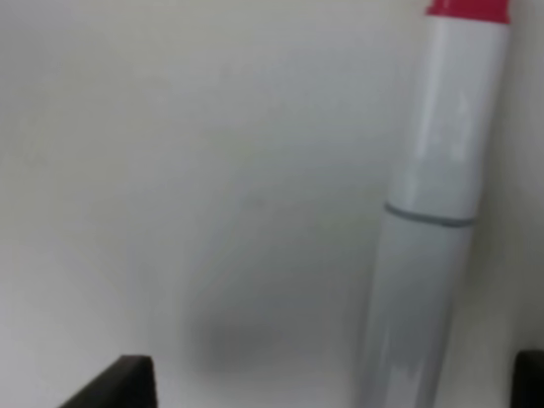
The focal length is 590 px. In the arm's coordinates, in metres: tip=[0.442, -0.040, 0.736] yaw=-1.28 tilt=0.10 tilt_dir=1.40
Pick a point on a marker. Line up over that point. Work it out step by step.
Marker: at (425, 289)
Going straight down, the gripper lands at: (342, 347)
Error right in the picture ≈ 0.017 m
Error up in the picture ≈ 0.018 m
Picture right, in the arm's axes = (cos(yaw), sin(yaw)) = (cos(-1.28), sin(-1.28)) = (0.287, -0.958)
Picture up, in the arm's axes = (-sin(yaw), cos(yaw)) = (0.958, 0.287)
Move = error right × picture right + error up × picture up = 0.017 × (0.287, -0.958) + 0.018 × (0.958, 0.287) = (0.022, -0.011) m
New position = tip + move = (0.442, -0.040) + (0.022, -0.011) = (0.464, -0.051) m
Distance to move = √(0.022² + (-0.011)²) = 0.025 m
Lined up to begin with (within 0.02 m)? 0.025 ≥ 0.02, so no
